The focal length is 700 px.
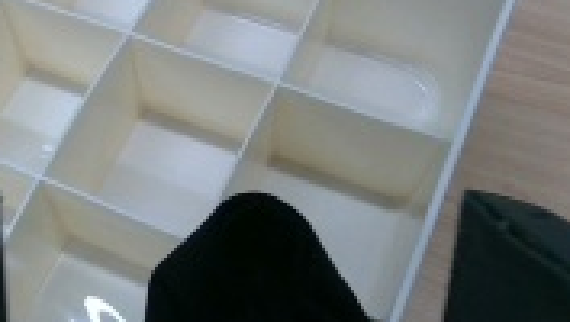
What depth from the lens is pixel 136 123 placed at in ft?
0.94

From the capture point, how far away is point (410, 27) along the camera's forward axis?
0.29m

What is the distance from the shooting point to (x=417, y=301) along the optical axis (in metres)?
0.26

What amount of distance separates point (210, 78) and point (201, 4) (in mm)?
74

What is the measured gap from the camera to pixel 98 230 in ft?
0.79

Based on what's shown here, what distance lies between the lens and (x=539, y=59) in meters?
0.31

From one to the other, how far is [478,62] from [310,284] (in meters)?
0.11

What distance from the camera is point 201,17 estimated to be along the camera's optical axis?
31.5 cm

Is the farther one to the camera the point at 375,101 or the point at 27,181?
the point at 375,101

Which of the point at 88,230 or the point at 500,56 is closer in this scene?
the point at 88,230

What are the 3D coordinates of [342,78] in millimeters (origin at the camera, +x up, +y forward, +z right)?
(34, 300, 23)

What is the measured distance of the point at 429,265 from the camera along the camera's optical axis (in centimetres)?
26.3

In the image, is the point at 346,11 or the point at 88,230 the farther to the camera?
the point at 346,11

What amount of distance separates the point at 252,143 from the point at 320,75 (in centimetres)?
7.1

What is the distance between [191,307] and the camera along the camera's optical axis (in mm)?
186

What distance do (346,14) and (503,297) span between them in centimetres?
22.1

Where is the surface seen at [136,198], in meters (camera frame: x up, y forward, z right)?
(-0.014, 0.269, -0.058)

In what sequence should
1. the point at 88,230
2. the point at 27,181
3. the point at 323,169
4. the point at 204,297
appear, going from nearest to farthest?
the point at 204,297, the point at 27,181, the point at 88,230, the point at 323,169

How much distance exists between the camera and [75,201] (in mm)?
222

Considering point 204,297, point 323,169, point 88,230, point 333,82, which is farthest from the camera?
point 333,82

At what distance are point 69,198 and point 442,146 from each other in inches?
4.76

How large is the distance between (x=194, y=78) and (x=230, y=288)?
9.6cm

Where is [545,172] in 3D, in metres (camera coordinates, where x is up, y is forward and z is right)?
(-0.005, 0.283, 0.096)
